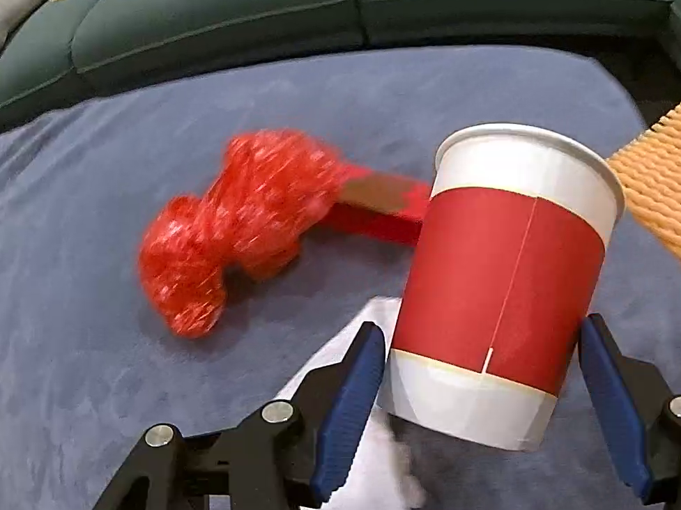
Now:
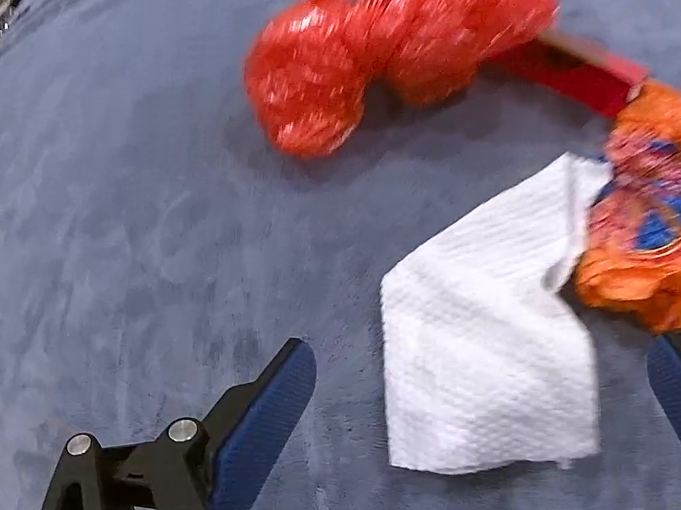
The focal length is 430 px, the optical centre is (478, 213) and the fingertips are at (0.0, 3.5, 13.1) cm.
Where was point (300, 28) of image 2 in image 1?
[165, 239]
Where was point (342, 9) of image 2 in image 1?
[192, 214]
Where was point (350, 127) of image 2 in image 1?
[220, 308]
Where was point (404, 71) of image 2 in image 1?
[243, 260]
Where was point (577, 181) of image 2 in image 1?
[384, 317]
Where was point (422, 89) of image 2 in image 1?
[261, 269]
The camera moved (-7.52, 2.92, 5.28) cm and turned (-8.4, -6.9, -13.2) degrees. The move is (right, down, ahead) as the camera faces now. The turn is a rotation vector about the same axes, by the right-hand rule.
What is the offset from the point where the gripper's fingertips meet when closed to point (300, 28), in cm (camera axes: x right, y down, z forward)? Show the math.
Same point in image 1: (165, 239)
Lens distortion: too large to triangulate
Depth by eye ≈ 17.0 cm
Right of the camera ≈ -8.1 cm
Down from the camera ≈ -8.4 cm
From the fingertips = (right, down, depth) − fingertips = (-8.1, -8.4, 17.0) − (0.0, 3.5, 13.1) = (-8.1, -11.9, 3.9) cm
Would the fingertips close on that exact spot? no
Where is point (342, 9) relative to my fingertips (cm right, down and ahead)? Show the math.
Same point in image 1: (192, 214)
Lens distortion: too large to triangulate
Depth by eye ≈ 17.5 cm
Right of the camera ≈ -6.2 cm
Down from the camera ≈ -9.4 cm
From the fingertips = (right, down, depth) − fingertips = (-6.2, -9.4, 17.5) − (0.0, 3.5, 13.1) = (-6.2, -12.9, 4.4) cm
Would the fingertips close on that exact spot? no
